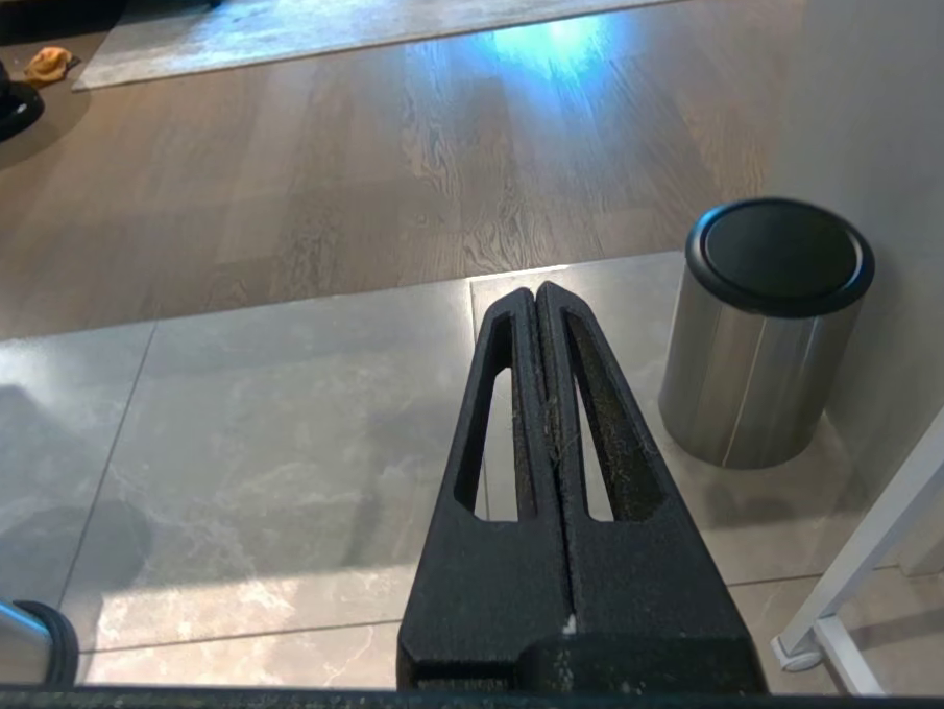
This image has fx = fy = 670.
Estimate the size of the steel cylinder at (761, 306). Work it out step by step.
Physical size ≈ 35.6 cm
Edges: (704, 460), (801, 201)
Apparent size = √((801 − 704)² + (460 − 201)²) = 277 px
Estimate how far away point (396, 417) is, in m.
1.023
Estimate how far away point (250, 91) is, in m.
1.795
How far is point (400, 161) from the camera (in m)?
1.482
